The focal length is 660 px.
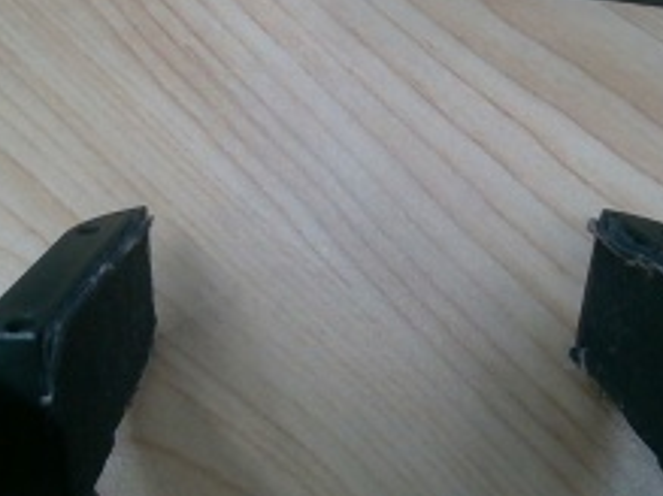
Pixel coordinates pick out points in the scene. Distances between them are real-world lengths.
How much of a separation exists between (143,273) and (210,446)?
2.8 cm

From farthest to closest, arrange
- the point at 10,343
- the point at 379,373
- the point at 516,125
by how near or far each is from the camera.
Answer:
the point at 516,125 → the point at 379,373 → the point at 10,343

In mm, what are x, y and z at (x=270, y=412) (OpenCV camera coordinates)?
(-9, 25, 100)

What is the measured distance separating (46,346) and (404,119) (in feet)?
0.273

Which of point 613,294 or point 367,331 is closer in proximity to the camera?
point 613,294

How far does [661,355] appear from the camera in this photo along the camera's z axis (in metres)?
0.074

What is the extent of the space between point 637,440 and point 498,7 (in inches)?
3.56

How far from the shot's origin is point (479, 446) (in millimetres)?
99

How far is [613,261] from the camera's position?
83mm

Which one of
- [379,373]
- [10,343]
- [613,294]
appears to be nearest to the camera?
[10,343]

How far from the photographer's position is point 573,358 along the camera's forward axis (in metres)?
0.105

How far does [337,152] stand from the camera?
12.2 centimetres

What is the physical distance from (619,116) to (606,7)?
0.030 meters

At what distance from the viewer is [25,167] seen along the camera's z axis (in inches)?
4.66

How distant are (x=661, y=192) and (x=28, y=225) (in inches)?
4.44

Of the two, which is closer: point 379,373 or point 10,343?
point 10,343

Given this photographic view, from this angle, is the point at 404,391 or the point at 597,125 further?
the point at 597,125

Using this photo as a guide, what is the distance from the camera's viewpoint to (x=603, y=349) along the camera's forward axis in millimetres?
91

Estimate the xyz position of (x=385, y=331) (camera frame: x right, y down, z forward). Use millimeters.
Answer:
(9, 13, 106)

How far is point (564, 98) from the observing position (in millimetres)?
130

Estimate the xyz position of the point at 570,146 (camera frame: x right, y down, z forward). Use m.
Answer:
(0.045, -0.019, 0.125)

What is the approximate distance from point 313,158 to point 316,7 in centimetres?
3.9

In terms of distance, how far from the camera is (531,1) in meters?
0.142
